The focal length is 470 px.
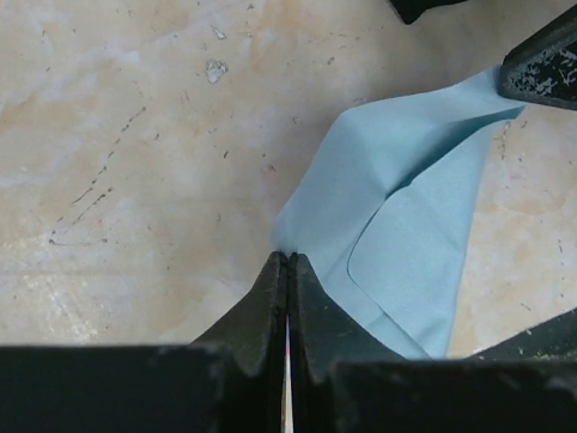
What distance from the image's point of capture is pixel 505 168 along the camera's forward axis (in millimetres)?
209

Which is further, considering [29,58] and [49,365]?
[29,58]

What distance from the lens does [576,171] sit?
21.3 cm

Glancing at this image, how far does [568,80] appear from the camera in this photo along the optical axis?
0.459 ft

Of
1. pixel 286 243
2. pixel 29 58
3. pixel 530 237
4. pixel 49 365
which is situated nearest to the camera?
pixel 49 365

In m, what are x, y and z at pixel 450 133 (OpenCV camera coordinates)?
(0.060, -0.031, 0.172)

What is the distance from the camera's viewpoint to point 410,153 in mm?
174

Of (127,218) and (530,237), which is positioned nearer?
(127,218)

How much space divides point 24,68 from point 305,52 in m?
0.112

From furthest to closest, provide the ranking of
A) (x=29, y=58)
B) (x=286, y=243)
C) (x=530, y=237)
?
(x=530, y=237) > (x=29, y=58) > (x=286, y=243)

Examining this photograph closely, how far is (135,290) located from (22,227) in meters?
0.052

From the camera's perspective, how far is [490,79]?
0.521 feet

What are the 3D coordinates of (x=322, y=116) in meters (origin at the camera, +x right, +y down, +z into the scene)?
(0.014, -0.042, 0.197)

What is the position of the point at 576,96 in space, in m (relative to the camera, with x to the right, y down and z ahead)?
(0.089, -0.037, 0.142)

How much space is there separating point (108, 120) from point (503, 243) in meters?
0.181

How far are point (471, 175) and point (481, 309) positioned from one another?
0.225 feet

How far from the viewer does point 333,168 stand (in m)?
0.164

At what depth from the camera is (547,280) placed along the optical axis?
0.722ft

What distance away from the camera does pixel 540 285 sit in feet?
0.722

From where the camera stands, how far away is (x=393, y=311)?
199 millimetres

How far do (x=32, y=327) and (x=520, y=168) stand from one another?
0.223 metres

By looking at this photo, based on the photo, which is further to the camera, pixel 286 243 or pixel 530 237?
pixel 530 237

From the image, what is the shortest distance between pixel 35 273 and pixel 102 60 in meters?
0.091
